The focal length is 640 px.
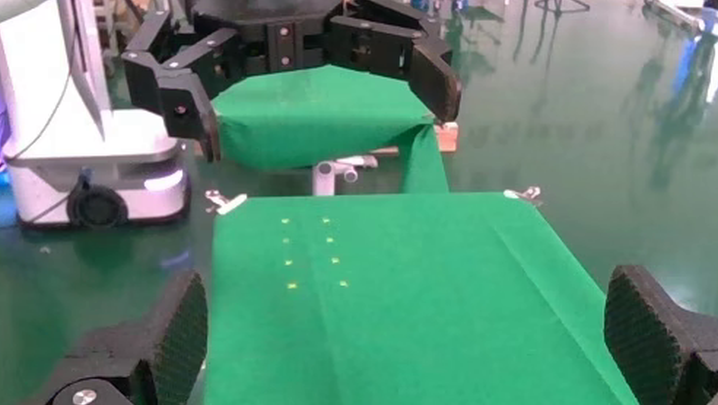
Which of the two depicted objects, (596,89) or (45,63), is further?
(596,89)

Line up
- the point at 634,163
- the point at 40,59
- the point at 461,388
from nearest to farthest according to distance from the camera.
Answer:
1. the point at 461,388
2. the point at 40,59
3. the point at 634,163

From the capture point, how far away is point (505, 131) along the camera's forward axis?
266.7 cm

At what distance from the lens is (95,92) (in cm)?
187.9

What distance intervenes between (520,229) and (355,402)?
45.4 cm

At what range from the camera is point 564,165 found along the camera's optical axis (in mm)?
2399

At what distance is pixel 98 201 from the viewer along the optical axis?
6.176 ft

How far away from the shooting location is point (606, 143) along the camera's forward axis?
2.563m

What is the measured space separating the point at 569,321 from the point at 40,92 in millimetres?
1548

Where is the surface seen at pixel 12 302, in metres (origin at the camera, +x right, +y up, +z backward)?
(-0.893, -0.259, -1.629)

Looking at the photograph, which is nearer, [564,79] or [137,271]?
[137,271]

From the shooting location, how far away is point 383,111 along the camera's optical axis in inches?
57.52

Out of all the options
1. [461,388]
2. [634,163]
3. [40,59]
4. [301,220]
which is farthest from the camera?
[634,163]

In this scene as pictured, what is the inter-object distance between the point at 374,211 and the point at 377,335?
1.027 ft

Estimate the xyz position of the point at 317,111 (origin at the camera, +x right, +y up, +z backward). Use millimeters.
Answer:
(-93, 203, -1458)

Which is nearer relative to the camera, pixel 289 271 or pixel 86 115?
pixel 289 271

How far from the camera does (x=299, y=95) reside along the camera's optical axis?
60.87 inches

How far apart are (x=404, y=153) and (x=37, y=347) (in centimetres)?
98.1

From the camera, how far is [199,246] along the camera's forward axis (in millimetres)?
1860

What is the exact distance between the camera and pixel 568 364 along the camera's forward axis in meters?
0.755

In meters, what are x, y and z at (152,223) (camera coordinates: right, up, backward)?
(-0.636, -0.068, -1.971)

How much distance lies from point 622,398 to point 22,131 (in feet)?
5.553

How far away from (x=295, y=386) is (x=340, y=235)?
0.334 metres
